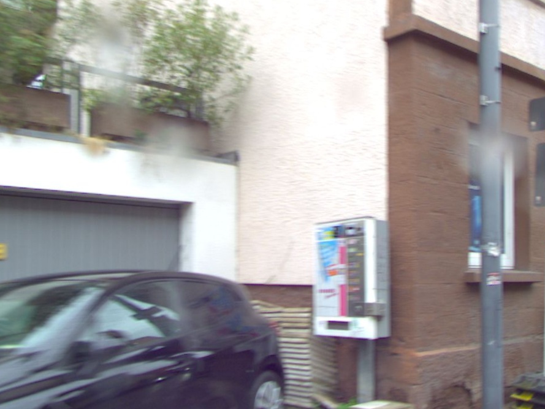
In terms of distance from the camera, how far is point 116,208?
6.69m

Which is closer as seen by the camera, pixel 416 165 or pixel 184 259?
pixel 416 165

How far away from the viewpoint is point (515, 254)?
6942mm

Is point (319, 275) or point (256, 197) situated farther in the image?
point (256, 197)

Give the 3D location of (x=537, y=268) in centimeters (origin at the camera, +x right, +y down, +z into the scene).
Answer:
(285, 68, 664)

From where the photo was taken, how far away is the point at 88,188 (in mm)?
6220

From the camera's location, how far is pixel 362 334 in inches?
208

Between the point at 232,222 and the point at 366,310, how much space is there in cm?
257

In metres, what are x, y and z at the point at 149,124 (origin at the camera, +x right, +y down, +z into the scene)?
(-1.40, -0.87, 6.94)

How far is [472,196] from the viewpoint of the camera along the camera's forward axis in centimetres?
615

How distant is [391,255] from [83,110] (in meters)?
3.79

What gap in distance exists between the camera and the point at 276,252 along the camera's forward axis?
6932 millimetres

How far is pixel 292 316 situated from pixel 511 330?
234cm

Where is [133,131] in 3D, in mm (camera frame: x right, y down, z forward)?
(-1531, -768, 6716)

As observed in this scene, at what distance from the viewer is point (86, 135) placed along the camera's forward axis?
20.3ft

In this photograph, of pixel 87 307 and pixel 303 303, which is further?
pixel 303 303

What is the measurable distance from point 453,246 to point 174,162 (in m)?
3.15

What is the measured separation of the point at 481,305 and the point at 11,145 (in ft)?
15.3

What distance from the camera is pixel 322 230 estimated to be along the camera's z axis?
5.74 m

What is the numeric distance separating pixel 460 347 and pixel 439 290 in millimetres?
578

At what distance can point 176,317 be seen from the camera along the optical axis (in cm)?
409

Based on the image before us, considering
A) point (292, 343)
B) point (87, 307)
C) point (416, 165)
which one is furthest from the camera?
point (292, 343)

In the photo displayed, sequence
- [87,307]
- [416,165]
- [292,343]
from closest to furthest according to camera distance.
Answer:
1. [87,307]
2. [416,165]
3. [292,343]
